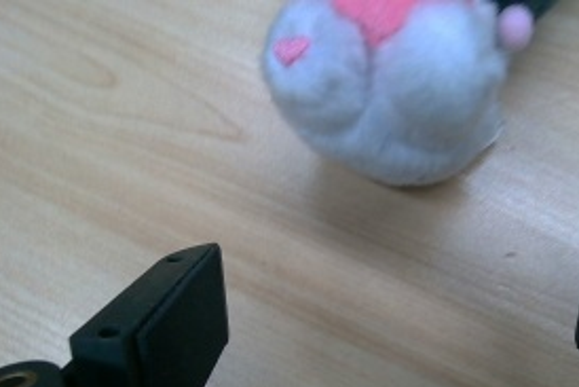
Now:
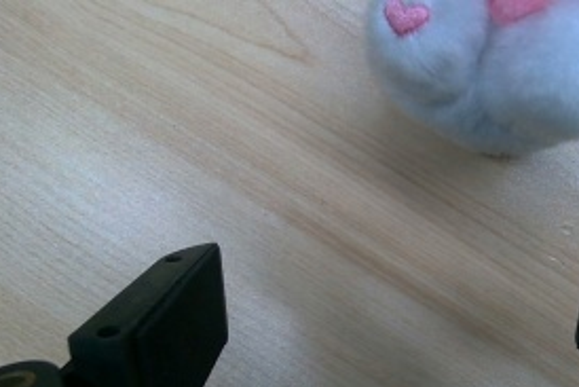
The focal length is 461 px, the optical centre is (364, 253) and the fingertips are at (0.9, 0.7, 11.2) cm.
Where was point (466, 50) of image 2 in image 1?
[350, 70]
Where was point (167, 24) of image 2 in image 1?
[117, 127]
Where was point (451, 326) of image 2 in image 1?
[409, 375]
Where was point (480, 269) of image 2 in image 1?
[430, 309]
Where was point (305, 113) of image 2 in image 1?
[241, 183]
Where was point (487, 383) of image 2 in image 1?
out of view
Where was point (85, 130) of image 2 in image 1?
[35, 224]
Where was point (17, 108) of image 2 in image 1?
out of view
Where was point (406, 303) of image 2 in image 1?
[358, 355]
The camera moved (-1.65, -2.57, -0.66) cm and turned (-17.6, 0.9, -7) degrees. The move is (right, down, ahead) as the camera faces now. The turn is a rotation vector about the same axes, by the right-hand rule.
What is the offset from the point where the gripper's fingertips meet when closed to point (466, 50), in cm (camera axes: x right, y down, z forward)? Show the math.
In image 1: (350, 70)
Lens distortion: small
With the camera's turn undone = (350, 70) rotated by (17.6, -0.9, 7) degrees = (376, -124)
Parallax in y = -124 - 50 = -174 px
Pixels from centre = -124 - 253 = -377 px
Depth = (focal length · move down - pixels from centre · move ahead) / parallax = (461 · (-2.57) - (-377) · (-0.66)) / (-174) = (-1184.77 - 248.82) / (-174) = -1433.59 / (-174) = 8.2 cm
Right of the camera = (x - centre x) · depth / focal length = (466 - 364) · 8.2 / 461 = 1.8 cm
Down from the camera = (y - centre y) · depth / focal length = (50 - 253) · 8.2 / 461 = -3.6 cm
From the fingertips = (right, down, depth) - fingertips = (1.8, -3.6, 8.2) - (0.9, 0.7, 11.2) = (0.9, -4.3, -3.0) cm
Would the fingertips close on that exact spot? no
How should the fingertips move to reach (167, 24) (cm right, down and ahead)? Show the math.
In image 1: (117, 127)
Lens distortion: small
With the camera's turn undone = (117, 127) rotated by (17.6, -0.9, 7) degrees = (96, -84)
Parallax in y = -84 - 24 = -108 px
Pixels from centre = -84 - 253 = -337 px
Depth = (focal length · move down - pixels from centre · move ahead) / parallax = (461 · (-2.57) - (-337) · (-0.66)) / (-108) = (-1184.77 - 222.42) / (-108) = -1407.19 / (-108) = 13.0 cm
Right of the camera = (x - centre x) · depth / focal length = (167 - 364) · 13.0 / 461 = -5.6 cm
Down from the camera = (y - centre y) · depth / focal length = (24 - 253) · 13.0 / 461 = -6.5 cm
From the fingertips = (right, down, depth) - fingertips = (-5.6, -6.5, 13.0) - (0.9, 0.7, 11.2) = (-6.5, -7.2, 1.8) cm
Would the fingertips close on that exact spot? no
